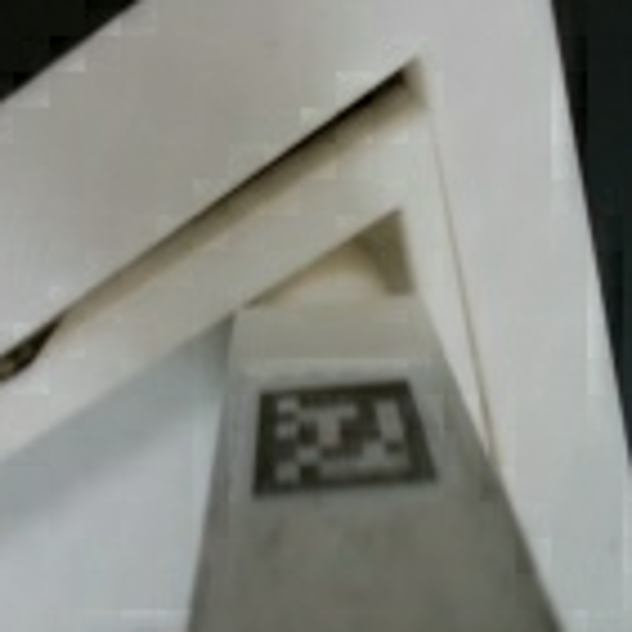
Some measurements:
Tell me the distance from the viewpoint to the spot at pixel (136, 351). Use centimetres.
about 11.2 centimetres
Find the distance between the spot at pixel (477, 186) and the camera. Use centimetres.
about 11.0 centimetres
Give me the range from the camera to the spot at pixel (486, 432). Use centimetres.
about 11.8 centimetres
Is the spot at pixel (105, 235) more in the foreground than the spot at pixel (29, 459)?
yes
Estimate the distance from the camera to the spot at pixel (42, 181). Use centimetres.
about 10.8 centimetres
